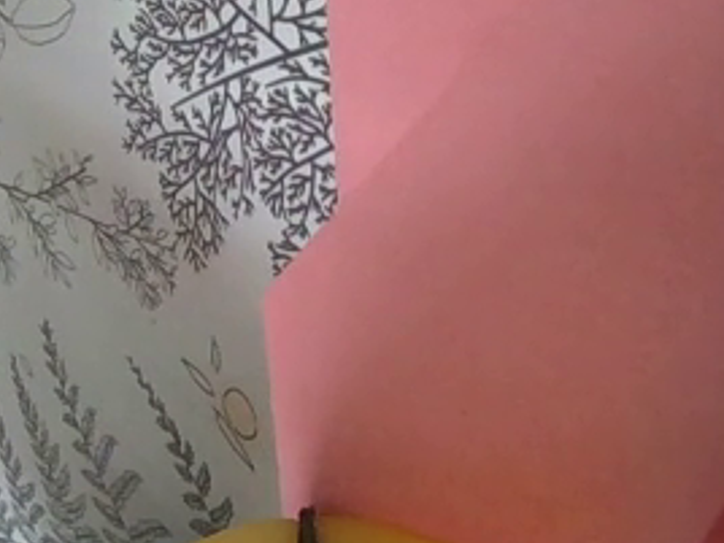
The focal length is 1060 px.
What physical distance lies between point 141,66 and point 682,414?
0.087 m

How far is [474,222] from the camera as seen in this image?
9.1cm

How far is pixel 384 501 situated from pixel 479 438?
12mm

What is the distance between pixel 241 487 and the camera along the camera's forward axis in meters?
0.153

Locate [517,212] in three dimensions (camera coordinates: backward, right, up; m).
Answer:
(-0.089, 0.013, 0.005)

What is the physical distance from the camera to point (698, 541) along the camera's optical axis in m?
0.096

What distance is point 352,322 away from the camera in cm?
9.9

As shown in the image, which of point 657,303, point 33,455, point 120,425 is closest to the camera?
point 657,303

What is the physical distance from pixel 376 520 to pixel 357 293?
0.021 m

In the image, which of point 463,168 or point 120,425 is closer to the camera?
point 463,168

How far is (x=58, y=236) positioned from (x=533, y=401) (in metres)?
0.106

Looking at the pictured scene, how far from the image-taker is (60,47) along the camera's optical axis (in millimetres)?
157

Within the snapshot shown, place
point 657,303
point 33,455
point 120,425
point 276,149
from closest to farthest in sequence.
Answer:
1. point 657,303
2. point 276,149
3. point 120,425
4. point 33,455

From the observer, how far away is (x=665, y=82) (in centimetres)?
8.0

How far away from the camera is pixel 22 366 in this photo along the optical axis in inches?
7.87

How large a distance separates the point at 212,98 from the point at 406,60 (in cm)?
3.7

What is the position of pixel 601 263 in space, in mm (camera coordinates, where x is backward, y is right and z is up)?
(-86, 19, 1)

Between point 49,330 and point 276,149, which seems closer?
point 276,149

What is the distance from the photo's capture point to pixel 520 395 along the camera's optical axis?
0.092m

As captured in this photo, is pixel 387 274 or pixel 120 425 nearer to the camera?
pixel 387 274

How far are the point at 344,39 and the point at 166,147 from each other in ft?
0.135

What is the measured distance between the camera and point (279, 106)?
123mm

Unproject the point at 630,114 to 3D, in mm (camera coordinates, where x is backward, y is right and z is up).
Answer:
(-82, 21, 12)
